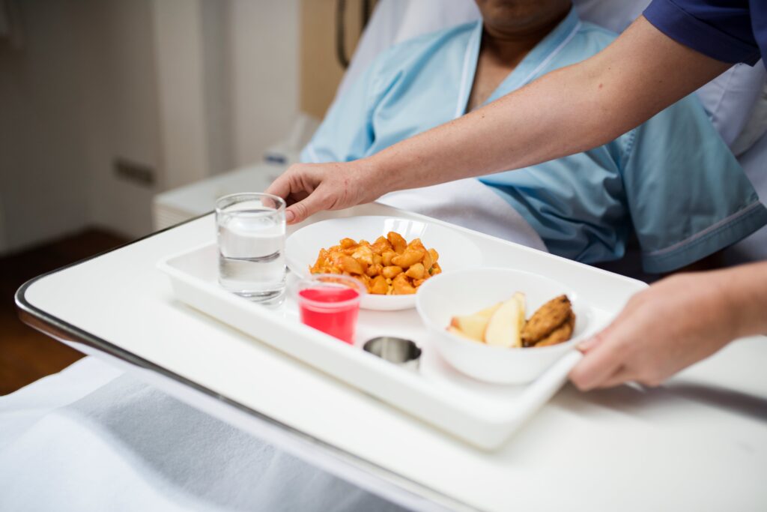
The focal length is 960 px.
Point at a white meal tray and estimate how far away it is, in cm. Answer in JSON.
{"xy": [434, 374], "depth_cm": 80.5}
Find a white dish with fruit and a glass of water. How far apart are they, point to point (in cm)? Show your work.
White dish with fruit: at (498, 321), depth ≈ 79.5 cm
Glass of water: at (252, 246), depth ≈ 86.9 cm
Gap in the image plane ≈ 22.3 cm
Depth gap = 86.9 - 79.5 = 7.4 cm
Distance = √(gap in the image plane² + depth gap²) = √(22.3² + 7.4²) = 23.5 cm
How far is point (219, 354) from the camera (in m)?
0.812
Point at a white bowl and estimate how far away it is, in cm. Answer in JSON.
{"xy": [371, 231], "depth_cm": 101.6}
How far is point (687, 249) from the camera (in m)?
1.176
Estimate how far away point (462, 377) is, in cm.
80.4
